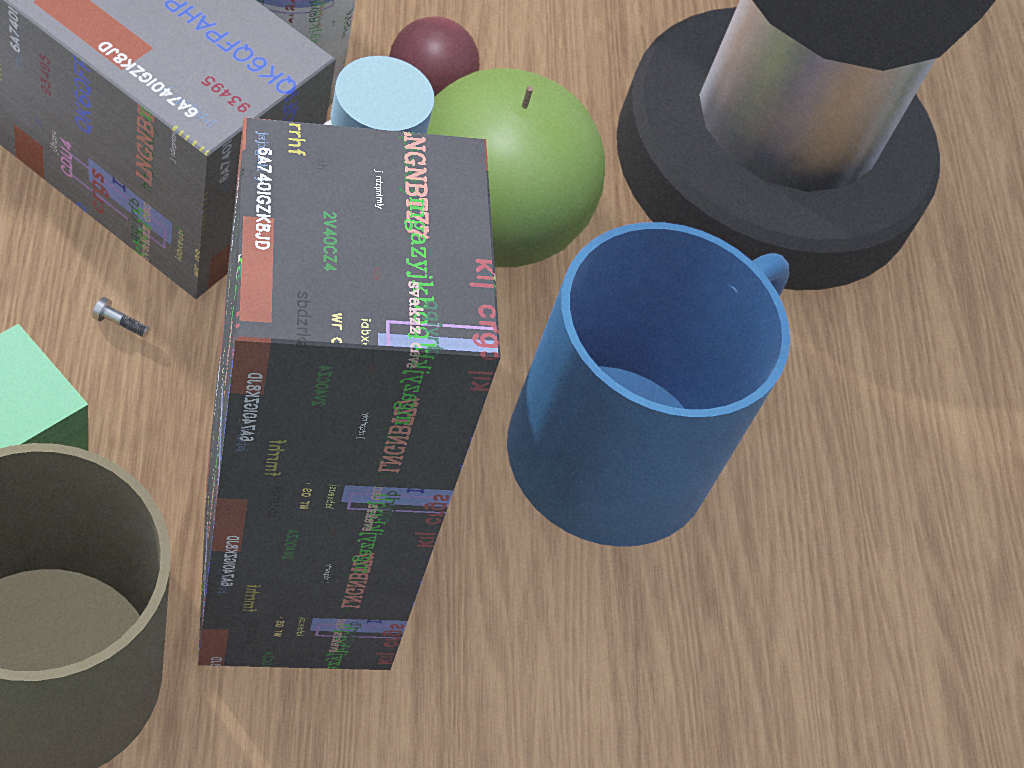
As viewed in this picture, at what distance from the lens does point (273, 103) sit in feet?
1.998

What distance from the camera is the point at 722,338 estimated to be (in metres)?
0.635

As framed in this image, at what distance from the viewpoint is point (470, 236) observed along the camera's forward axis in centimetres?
44.6

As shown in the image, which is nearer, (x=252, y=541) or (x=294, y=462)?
(x=294, y=462)

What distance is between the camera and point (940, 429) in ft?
2.305

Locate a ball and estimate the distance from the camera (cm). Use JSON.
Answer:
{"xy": [437, 50], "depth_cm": 71.1}

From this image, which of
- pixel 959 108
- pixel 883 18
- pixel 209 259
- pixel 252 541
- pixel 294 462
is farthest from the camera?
pixel 959 108

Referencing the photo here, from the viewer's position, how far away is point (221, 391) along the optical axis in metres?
0.502

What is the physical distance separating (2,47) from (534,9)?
0.262 metres

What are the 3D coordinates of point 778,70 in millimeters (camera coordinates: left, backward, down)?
(-107, -668, -125)

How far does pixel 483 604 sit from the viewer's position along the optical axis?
0.615 meters

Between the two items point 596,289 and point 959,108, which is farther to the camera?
point 959,108

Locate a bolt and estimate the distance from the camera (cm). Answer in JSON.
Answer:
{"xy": [118, 317], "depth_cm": 64.2}

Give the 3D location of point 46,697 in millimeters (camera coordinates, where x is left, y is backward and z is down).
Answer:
(136, -489, 92)

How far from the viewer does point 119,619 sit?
57.9cm

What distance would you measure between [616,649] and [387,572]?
0.407ft

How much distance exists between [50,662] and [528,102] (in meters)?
0.274

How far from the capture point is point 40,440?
0.575 metres

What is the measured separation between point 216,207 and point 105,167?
5.2 centimetres
